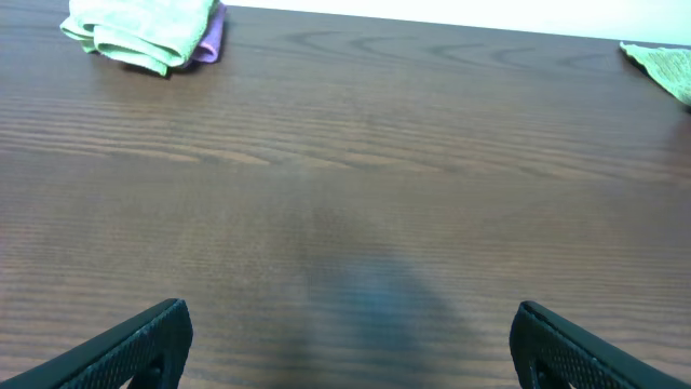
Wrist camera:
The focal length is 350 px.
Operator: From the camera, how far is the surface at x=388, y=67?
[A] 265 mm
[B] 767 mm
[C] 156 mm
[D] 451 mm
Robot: D
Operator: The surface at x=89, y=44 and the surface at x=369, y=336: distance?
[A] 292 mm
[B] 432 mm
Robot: B
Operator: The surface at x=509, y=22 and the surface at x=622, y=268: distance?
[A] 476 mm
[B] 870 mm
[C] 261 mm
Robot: A
